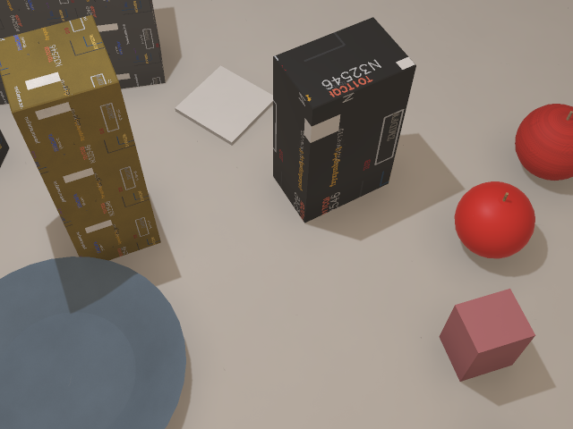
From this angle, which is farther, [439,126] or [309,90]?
[439,126]

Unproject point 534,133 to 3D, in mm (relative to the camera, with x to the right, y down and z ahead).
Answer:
(230, -75, 667)

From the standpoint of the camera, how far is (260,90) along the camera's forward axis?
0.76 m

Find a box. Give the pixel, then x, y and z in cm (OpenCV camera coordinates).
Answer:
(338, 116), at (4.1, -7.7, 56.4)

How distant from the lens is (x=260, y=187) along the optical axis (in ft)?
2.29

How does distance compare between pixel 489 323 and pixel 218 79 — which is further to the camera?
pixel 218 79

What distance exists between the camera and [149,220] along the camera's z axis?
626mm

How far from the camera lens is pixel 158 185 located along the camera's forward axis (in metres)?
0.70

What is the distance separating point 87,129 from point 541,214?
42.8 cm

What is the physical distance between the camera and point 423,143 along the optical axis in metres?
0.73

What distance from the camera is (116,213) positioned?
1.963 ft

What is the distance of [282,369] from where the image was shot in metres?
0.60

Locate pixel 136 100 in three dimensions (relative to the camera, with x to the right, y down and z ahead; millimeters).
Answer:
(-157, -120, 755)

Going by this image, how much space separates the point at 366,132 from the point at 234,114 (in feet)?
0.60

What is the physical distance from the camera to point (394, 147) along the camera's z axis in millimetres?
651

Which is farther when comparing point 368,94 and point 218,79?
point 218,79

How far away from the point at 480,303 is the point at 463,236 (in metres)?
0.09

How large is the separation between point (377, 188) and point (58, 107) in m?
0.33
